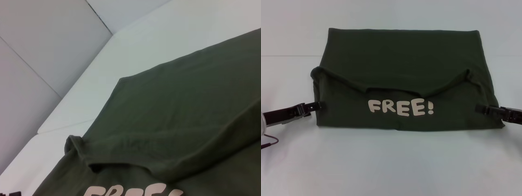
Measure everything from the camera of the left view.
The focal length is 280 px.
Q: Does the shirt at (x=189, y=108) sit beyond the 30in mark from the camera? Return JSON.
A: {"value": false}
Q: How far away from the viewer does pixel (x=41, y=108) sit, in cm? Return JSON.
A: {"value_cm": 102.8}
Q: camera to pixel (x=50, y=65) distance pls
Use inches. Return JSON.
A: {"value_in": 42.4}
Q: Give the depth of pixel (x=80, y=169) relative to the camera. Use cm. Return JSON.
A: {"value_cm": 53.9}
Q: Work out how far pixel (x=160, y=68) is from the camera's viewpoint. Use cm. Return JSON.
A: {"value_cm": 66.2}
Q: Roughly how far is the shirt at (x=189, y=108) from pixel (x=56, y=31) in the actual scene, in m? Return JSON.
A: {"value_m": 0.809}
